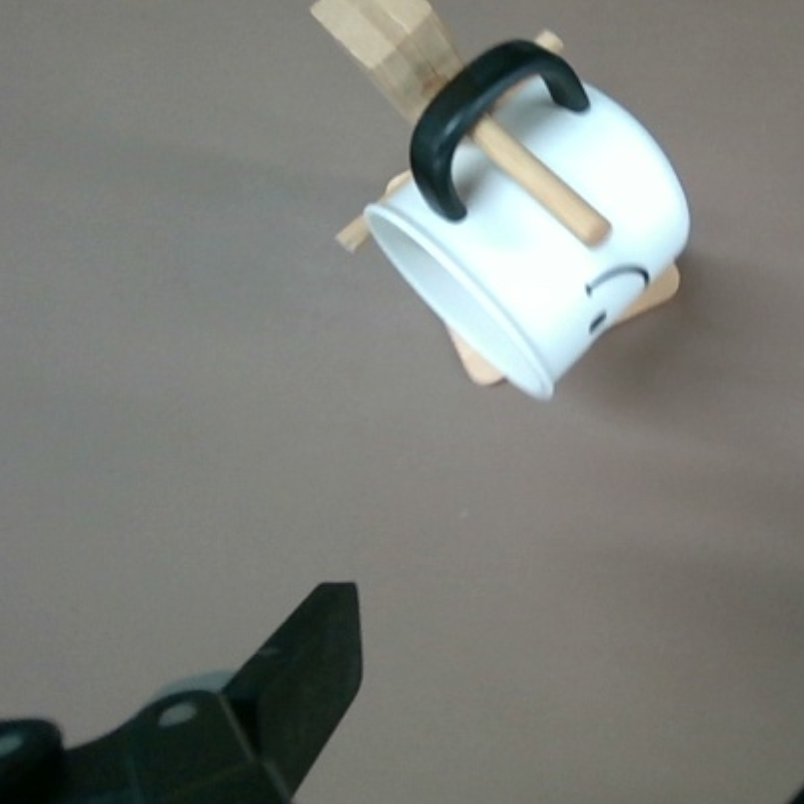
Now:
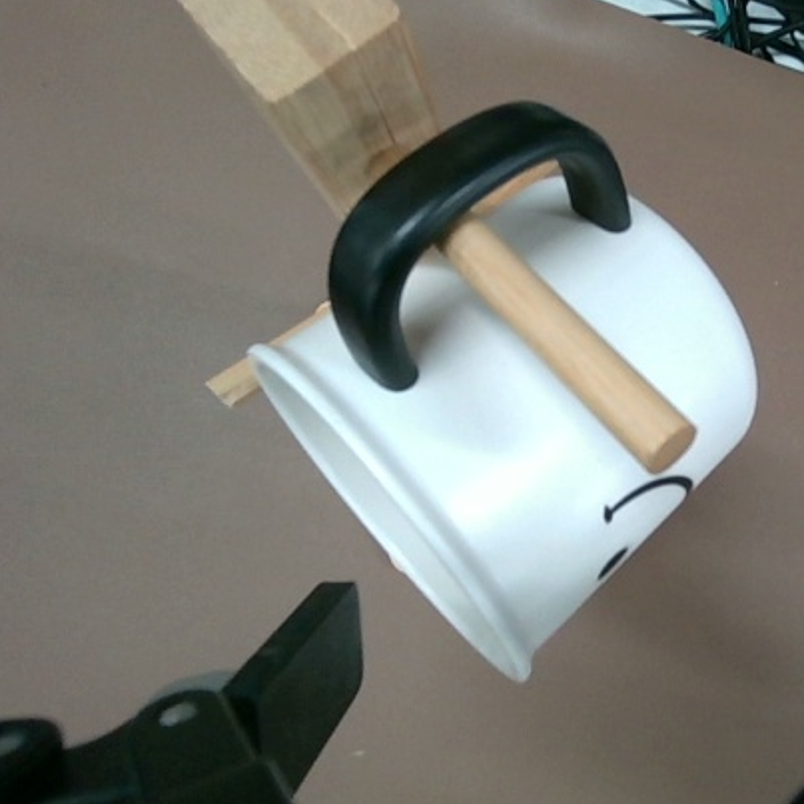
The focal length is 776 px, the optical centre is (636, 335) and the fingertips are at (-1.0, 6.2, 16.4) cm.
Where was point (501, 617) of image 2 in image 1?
[532, 352]
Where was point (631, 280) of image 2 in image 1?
[589, 143]
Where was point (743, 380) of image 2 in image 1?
[677, 204]
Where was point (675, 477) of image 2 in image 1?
[632, 267]
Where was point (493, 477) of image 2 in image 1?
[517, 268]
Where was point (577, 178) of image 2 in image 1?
[551, 82]
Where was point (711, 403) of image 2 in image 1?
[654, 222]
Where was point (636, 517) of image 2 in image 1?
[610, 292]
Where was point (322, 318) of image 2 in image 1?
[407, 183]
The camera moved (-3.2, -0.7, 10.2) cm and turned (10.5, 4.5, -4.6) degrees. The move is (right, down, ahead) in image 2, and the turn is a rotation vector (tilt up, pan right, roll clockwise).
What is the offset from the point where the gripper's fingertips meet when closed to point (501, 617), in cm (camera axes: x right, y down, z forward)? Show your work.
Same point in image 1: (532, 352)
Lens distortion: small
With the camera's turn undone = (532, 352) rotated by (-10.5, -4.5, 4.6) degrees = (459, 486)
Shift in y = 486 - 617 = -131 px
Pixels from centre = 486 - 335 = 151 px
Depth = (focal length * move down - pixels from centre * move ahead) / shift = (776 * (-0.7) - 151 * 10.2) / (-131) = (-543.2 - 1540.2) / (-131) = -2083.4 / (-131) = 15.9 cm
Right of the camera = (x - centre x) * depth / focal length = (501 - 636) * 15.9 / 776 = -2.8 cm
Down from the camera = (y - centre y) * depth / focal length = (617 - 335) * 15.9 / 776 = 5.8 cm
From the fingertips = (right, down, depth) - fingertips = (-2.8, 5.8, 15.9) - (-1.0, 6.2, 16.4) = (-1.8, -0.4, -0.5) cm
If I closed now, would that point be between the fingertips? yes
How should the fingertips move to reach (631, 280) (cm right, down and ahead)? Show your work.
Same point in image 1: (589, 143)
Lens distortion: small
With the camera's turn undone = (589, 143) rotated by (-10.5, -4.5, 4.6) degrees = (539, 283)
Shift in x = 539 - 631 = -92 px
Pixels from centre = 539 - 636 = -97 px
Depth = (focal length * move right - pixels from centre * move ahead) / shift = (776 * (-3.2) - (-97) * 10.2) / (-92) = (-2483.2 - (-989.4)) / (-92) = -1493.8 / (-92) = 16.2 cm
Right of the camera = (x - centre x) * depth / focal length = (631 - 636) * 16.2 / 776 = -0.1 cm
Down from the camera = (y - centre y) * depth / focal length = (280 - 335) * 16.2 / 776 = -1.1 cm
From the fingertips = (right, down, depth) - fingertips = (-0.1, -1.1, 16.2) - (-1.0, 6.2, 16.4) = (0.9, -7.3, -0.2) cm
If I closed now, would that point be between the fingertips? no
